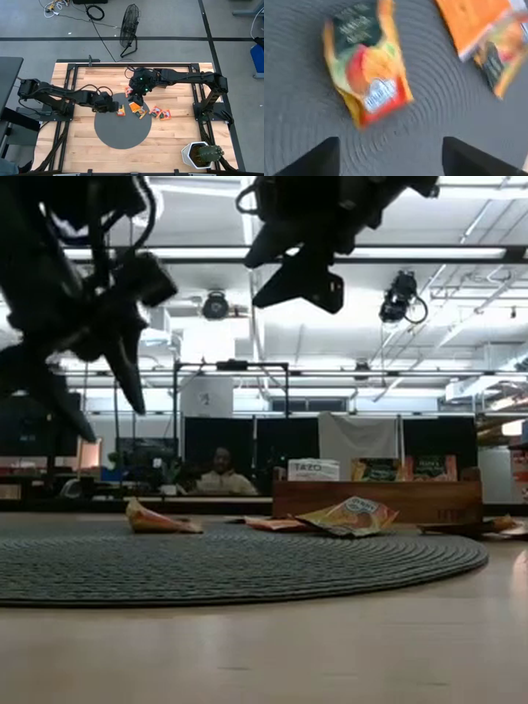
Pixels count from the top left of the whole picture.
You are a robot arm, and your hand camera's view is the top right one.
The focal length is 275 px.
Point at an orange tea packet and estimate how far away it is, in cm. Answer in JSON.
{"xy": [365, 60], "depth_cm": 16.2}
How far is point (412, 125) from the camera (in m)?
0.221
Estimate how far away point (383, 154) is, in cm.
21.3
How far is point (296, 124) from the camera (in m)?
0.174
